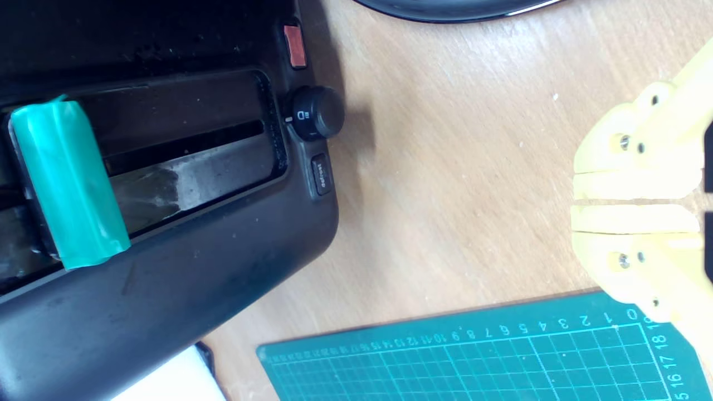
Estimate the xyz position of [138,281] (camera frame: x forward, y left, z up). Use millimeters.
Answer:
(197, 98, -33)

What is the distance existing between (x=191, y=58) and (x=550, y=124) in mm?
211

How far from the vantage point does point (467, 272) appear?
318 mm

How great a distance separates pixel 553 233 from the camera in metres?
0.273

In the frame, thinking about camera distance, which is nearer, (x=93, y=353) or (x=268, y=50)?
(x=93, y=353)

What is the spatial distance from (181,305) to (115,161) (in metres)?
0.080

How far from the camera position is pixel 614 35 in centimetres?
22.3

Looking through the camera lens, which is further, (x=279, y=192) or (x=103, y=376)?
(x=279, y=192)

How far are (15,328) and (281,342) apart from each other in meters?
0.341

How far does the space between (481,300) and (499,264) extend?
1.30 inches

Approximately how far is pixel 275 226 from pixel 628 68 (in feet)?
0.739

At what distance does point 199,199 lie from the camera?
0.225 m

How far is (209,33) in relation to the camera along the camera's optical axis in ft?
0.747

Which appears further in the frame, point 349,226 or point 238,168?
point 349,226

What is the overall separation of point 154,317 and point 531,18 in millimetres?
264

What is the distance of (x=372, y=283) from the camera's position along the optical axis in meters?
0.377

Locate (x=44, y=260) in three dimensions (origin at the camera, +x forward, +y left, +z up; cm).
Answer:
(16.7, 12.1, -2.0)

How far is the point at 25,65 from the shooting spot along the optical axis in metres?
0.156

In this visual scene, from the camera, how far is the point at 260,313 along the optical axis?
0.489 m

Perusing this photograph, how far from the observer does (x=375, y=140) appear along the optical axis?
330 mm

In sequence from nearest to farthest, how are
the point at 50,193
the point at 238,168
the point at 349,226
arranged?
1. the point at 50,193
2. the point at 238,168
3. the point at 349,226

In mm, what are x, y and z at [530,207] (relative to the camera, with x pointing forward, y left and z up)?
(277, -124, 2)

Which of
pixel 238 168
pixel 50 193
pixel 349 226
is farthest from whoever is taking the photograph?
pixel 349 226
